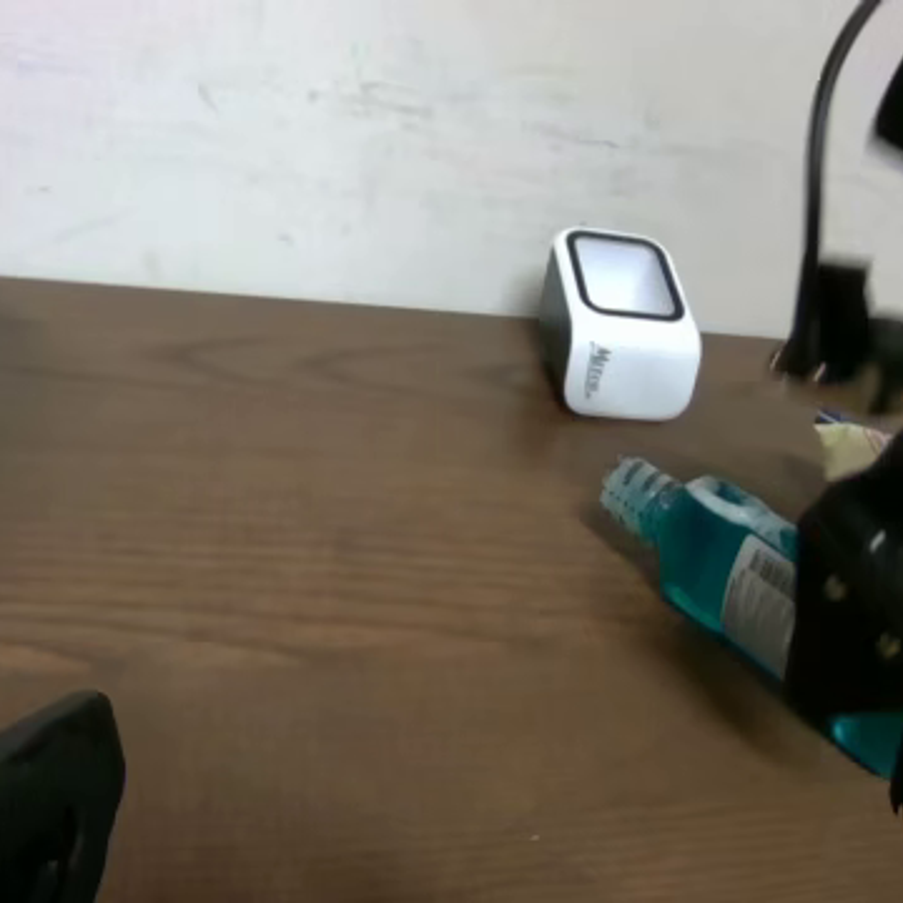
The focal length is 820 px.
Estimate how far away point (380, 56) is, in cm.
52.2
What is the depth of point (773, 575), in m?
0.33
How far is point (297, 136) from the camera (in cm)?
53.8
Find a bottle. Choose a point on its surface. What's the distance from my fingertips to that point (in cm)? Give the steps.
Where the fingertips would meet: pixel (497, 742), depth ≈ 9.5 cm
Bottle: pixel (718, 538), depth ≈ 34.5 cm
Forward = object depth - fingertip depth = 34.5 - 9.5 = 25.0 cm
Right of the fingertips ≈ 9.1 cm
Down from the fingertips ≈ 0.2 cm
Straight-line distance = √(forward² + right² + down²) = √(25.0² + 9.1² + 0.2²) = 26.6 cm
